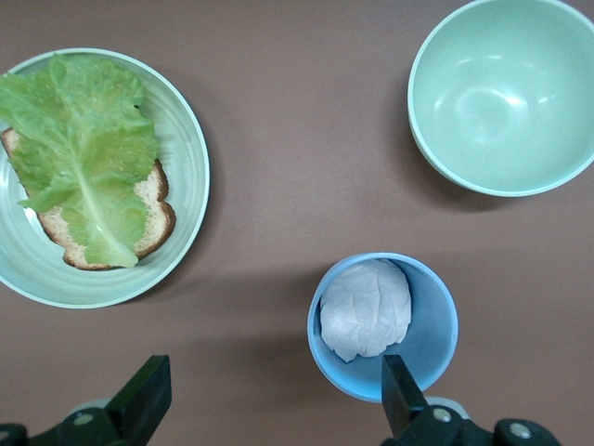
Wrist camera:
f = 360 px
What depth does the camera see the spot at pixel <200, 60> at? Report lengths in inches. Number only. 11.8
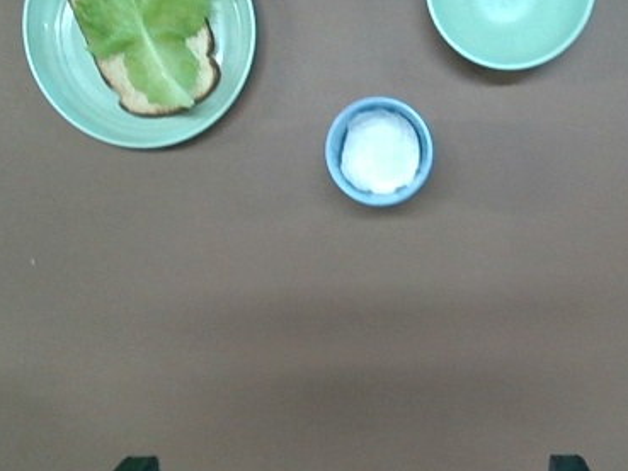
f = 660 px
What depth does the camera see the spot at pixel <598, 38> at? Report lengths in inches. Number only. 21.5
